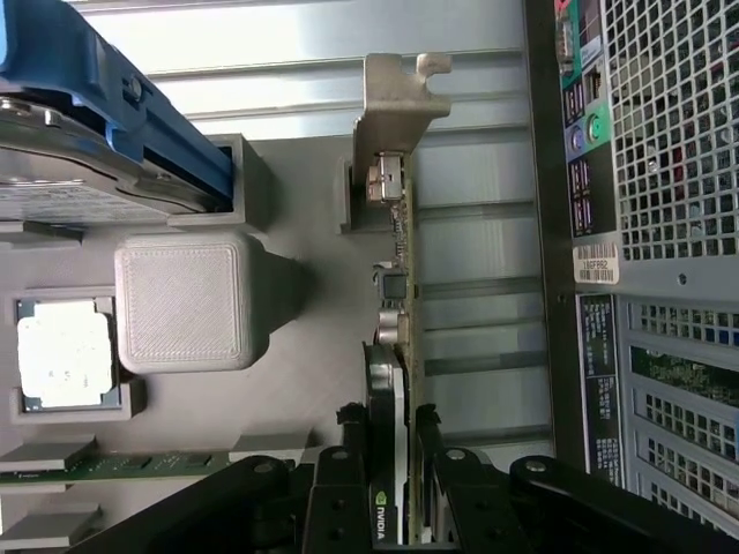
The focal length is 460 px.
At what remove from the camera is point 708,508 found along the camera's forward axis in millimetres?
168

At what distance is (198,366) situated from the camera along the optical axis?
0.302ft

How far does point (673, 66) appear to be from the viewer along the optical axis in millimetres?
145

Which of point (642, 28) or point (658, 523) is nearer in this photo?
point (658, 523)

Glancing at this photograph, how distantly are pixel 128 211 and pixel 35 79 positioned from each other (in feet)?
0.367

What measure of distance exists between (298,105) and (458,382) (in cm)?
16.8

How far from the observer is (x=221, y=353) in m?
0.091

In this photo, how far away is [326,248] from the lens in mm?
234

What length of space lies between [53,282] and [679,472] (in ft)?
0.989

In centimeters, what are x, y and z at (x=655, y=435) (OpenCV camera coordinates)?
(12.7, 6.8, 20.0)

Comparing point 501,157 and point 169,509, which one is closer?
point 169,509

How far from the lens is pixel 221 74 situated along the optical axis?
23.6 centimetres

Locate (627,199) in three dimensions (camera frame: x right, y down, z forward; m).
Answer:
(0.101, -0.033, 0.175)

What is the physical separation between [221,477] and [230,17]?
0.758 feet

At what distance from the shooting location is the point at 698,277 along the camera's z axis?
0.142 meters

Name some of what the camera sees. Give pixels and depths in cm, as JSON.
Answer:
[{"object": "narrow green memory stick", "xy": [128, 465], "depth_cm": 21.4}, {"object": "gpu", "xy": [398, 290], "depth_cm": 15.3}, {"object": "rounded grey block", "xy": [186, 302], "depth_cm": 9.0}, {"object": "square silver processor chip", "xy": [68, 352], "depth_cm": 21.3}, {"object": "matt grey moulded parts tray", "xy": [313, 347], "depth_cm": 23.4}, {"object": "blue carrier", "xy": [105, 104], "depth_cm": 9.2}]

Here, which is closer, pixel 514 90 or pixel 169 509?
pixel 169 509

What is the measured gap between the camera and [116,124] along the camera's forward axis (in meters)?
0.099
